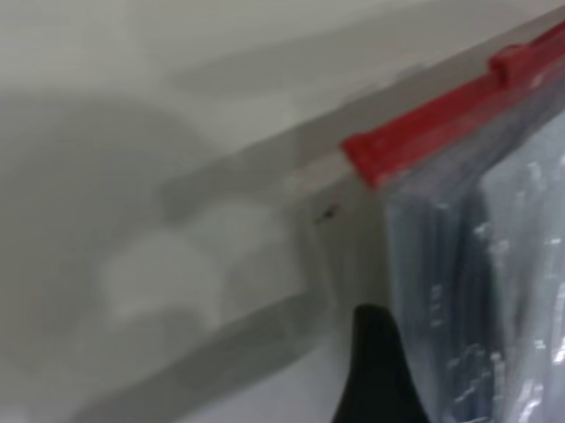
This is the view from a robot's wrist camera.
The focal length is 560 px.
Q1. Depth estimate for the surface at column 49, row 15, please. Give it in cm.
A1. 9.6

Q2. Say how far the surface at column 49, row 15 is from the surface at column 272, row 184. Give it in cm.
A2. 5.3

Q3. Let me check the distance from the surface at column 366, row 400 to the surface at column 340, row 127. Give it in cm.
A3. 6.7

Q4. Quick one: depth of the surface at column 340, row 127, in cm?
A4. 13.4

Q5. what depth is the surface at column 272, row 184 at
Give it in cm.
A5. 12.2

